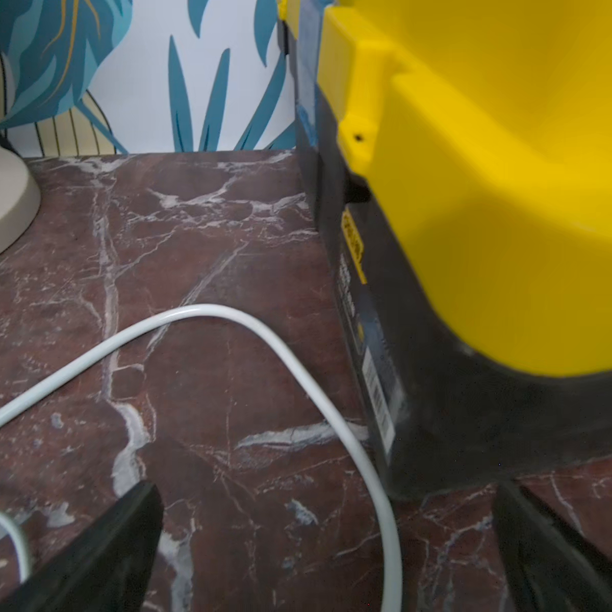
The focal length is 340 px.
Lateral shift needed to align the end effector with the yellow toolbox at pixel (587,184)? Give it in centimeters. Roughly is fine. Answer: 3 centimeters to the right
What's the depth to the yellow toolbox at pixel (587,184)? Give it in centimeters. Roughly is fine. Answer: About 5 centimeters
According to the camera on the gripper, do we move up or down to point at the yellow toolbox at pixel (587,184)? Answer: Up
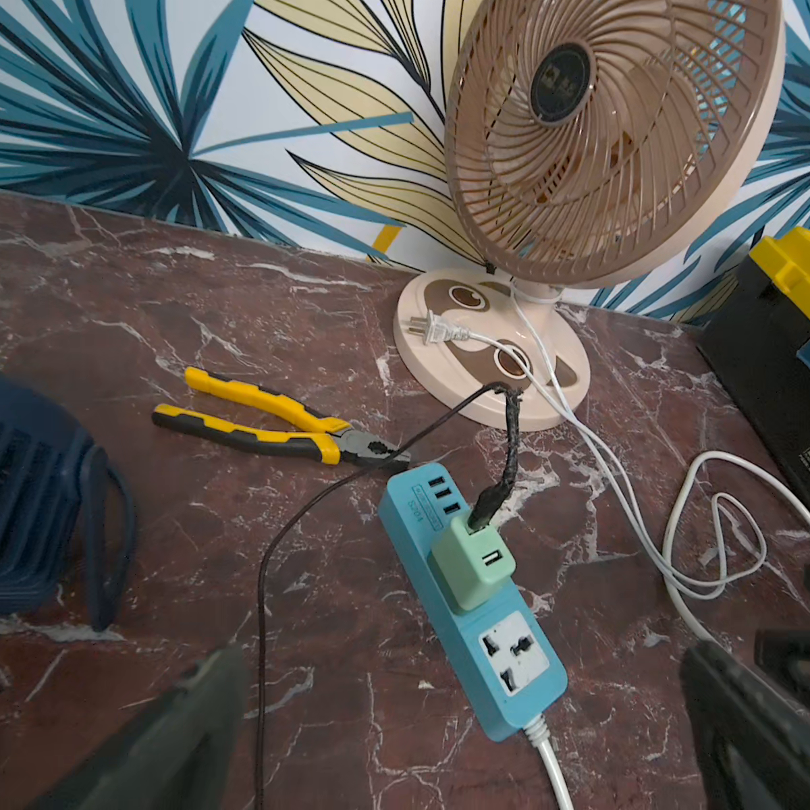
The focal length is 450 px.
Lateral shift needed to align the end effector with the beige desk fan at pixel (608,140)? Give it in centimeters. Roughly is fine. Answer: 10 centimeters to the right
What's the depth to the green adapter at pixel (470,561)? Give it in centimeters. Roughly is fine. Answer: About 24 centimeters
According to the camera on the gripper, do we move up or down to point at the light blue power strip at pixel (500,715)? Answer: Down
